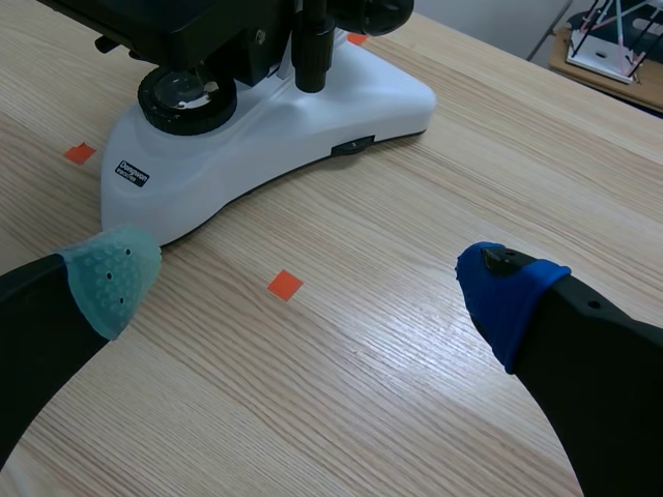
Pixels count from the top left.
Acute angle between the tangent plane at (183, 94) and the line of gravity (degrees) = 87 degrees
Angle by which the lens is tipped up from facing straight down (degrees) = 29 degrees
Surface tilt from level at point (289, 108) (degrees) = 25 degrees
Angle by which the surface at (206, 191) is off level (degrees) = 85 degrees
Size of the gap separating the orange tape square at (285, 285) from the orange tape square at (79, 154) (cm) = 20 centimetres
